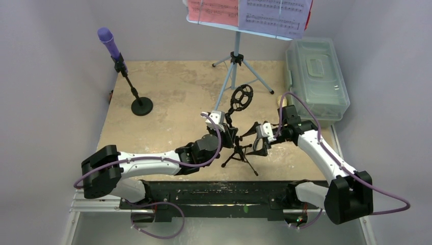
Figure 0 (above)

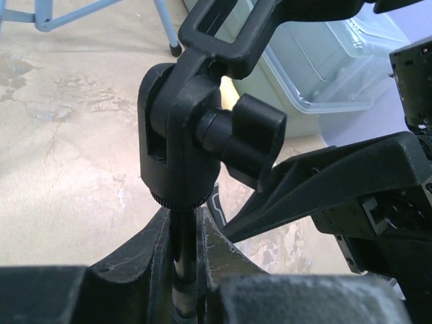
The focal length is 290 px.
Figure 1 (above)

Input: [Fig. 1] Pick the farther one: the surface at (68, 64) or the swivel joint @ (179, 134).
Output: The surface at (68, 64)
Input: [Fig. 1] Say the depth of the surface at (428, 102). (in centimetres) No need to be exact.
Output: 18 cm
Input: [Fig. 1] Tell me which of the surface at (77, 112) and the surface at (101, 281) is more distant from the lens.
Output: The surface at (77, 112)
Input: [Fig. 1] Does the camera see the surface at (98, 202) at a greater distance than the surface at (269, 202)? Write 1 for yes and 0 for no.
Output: 1
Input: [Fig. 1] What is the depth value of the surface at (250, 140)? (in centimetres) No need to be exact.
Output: 6 cm
